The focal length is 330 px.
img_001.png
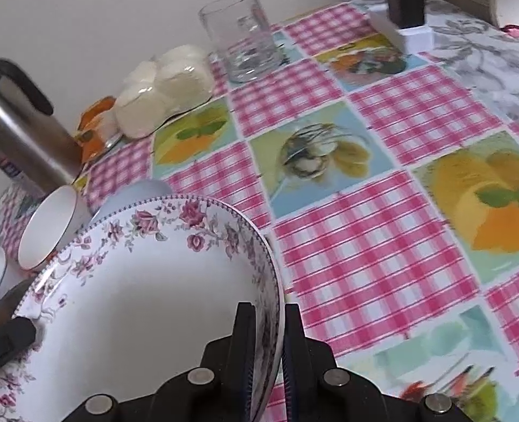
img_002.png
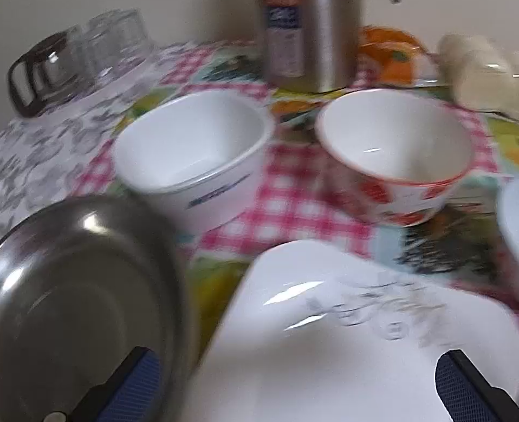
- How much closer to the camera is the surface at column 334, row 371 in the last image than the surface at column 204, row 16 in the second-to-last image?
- 0.209 m
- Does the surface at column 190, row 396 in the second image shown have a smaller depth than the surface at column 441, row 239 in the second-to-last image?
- yes
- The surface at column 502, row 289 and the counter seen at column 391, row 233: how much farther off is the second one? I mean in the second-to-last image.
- 0.059 m
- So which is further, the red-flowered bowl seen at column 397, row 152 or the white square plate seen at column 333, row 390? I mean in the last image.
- the red-flowered bowl
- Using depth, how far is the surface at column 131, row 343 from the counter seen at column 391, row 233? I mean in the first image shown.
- 0.193 m
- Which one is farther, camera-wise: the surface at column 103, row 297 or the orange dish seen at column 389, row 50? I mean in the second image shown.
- the orange dish seen at column 389, row 50
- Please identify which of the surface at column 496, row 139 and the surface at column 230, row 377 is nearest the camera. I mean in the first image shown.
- the surface at column 230, row 377
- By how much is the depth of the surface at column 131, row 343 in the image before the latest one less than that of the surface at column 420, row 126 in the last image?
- 0.076 m
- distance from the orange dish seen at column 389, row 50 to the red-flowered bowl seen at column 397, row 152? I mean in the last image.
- 0.170 m
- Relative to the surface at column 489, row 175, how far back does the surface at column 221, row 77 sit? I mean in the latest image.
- 0.168 m
